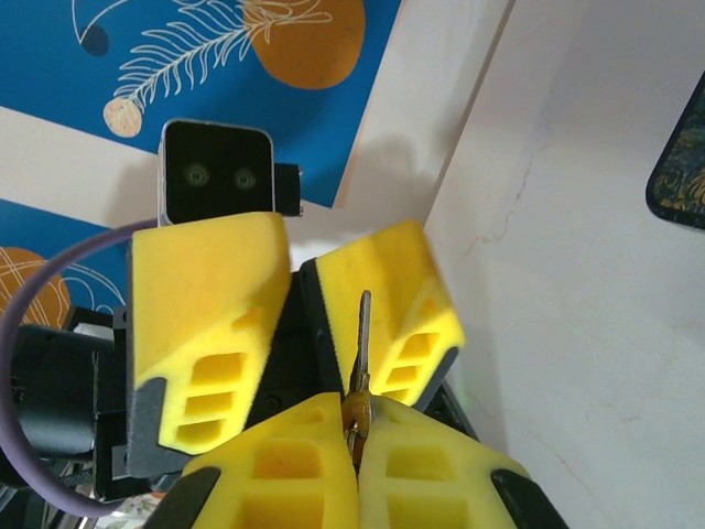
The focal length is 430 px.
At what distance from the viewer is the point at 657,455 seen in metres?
0.220

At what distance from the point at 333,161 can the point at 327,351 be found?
51.5cm

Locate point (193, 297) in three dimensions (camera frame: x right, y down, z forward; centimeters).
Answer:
(-3.0, 0.6, 8.1)

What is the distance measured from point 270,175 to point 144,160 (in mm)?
510

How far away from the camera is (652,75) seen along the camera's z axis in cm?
29.1

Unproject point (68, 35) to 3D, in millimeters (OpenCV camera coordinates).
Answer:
(-358, -291, 545)

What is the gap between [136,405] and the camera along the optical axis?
0.272 ft

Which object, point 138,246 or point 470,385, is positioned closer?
point 138,246

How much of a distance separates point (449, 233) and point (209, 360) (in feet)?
1.584

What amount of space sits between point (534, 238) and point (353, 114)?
345mm

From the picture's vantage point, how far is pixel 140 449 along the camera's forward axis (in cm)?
9.3

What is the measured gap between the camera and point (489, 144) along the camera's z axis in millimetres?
497

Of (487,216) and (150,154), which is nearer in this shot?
(487,216)

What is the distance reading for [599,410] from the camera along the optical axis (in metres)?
0.260

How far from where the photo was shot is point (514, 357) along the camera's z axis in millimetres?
350

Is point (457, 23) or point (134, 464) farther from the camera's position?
point (457, 23)

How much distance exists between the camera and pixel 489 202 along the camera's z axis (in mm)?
461
